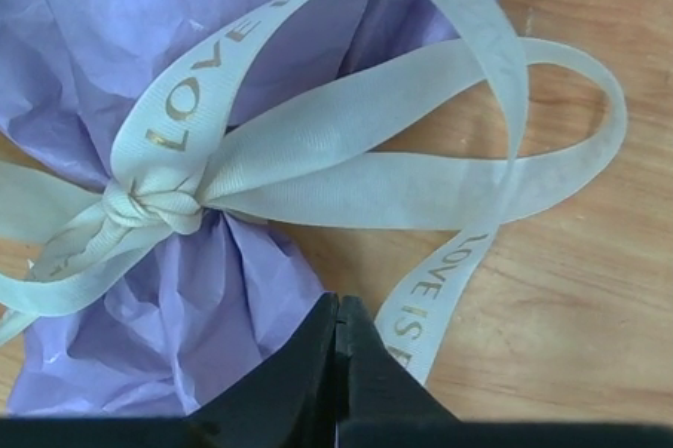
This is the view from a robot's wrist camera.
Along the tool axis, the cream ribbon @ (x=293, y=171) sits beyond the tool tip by 3.7 cm.
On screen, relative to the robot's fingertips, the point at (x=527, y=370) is lower.
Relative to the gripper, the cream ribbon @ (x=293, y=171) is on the left.
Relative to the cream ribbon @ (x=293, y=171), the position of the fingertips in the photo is lower.
